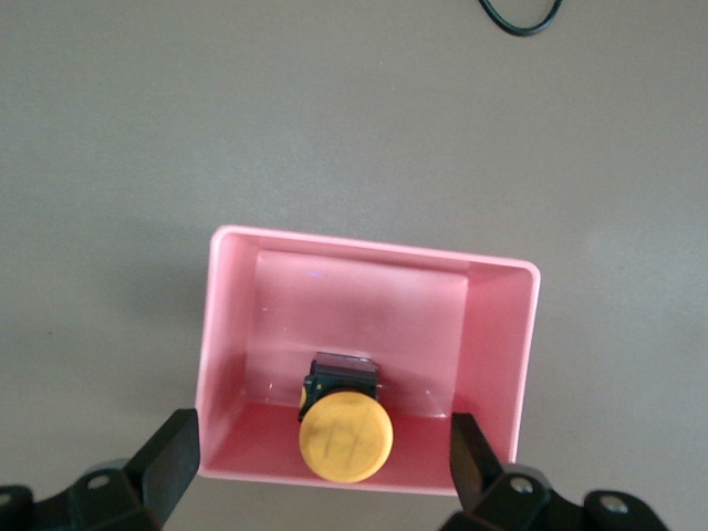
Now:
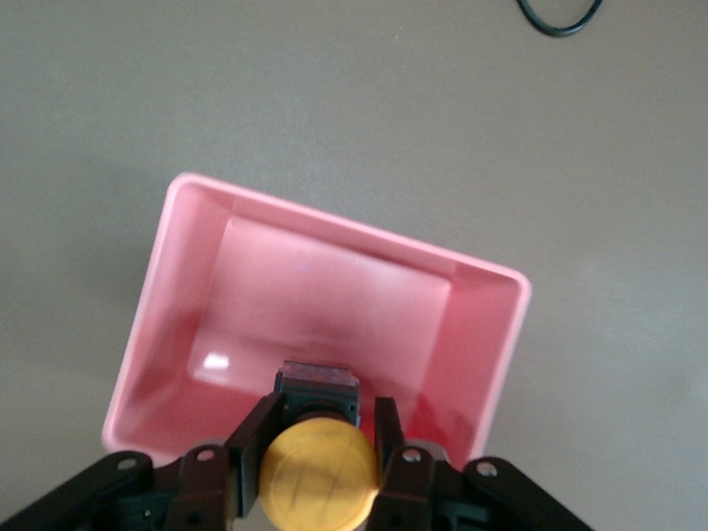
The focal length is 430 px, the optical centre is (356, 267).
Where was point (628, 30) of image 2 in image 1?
[593, 18]
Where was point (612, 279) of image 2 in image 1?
[616, 249]
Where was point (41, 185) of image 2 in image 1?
[88, 252]
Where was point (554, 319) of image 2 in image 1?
[568, 294]
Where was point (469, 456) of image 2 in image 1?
[508, 434]
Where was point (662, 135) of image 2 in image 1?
[640, 108]
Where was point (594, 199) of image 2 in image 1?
[587, 178]
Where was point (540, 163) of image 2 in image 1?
[531, 154]
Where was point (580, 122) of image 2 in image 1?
[562, 110]
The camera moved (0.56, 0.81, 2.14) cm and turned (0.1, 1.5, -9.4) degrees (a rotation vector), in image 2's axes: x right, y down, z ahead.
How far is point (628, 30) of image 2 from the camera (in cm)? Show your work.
In image 1: (593, 18)
Lens distortion: small
Without the rotation = (593, 18) rotated by (-0.1, -1.5, 9.4) degrees = (615, 63)
Disparity in y = 63 - 30 = 33 px
Pixels from centre = 63 - 267 = -204 px
Depth = (focal length * move down - pixels from centre * move ahead) / disparity = (430 * 0.81 - (-204) * 2.14) / 33 = (348.3 - (-436.56)) / 33 = 784.86 / 33 = 23.8 cm
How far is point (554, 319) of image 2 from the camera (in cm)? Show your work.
In image 1: (568, 294)
Lens distortion: small
Without the rotation = (568, 294) rotated by (-0.1, -1.5, 9.4) degrees = (547, 327)
Disparity in y = 327 - 319 = 8 px, too small to triangulate
Depth by eye: about 24.5 cm
